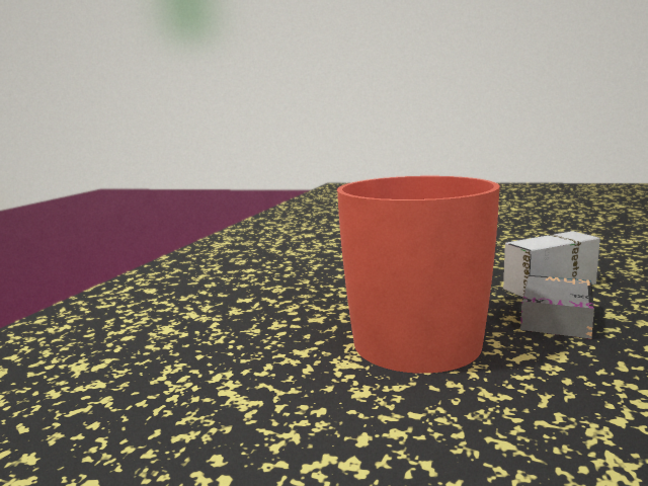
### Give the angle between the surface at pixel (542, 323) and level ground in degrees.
90°.

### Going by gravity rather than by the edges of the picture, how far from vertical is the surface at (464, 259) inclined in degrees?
3°.

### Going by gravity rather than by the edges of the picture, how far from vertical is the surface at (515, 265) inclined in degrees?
0°.

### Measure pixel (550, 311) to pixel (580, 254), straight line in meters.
0.10 meters.

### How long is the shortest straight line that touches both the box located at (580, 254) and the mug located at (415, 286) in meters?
0.04 meters.

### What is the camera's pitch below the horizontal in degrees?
15°.

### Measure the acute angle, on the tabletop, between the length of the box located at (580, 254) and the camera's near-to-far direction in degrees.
69°.

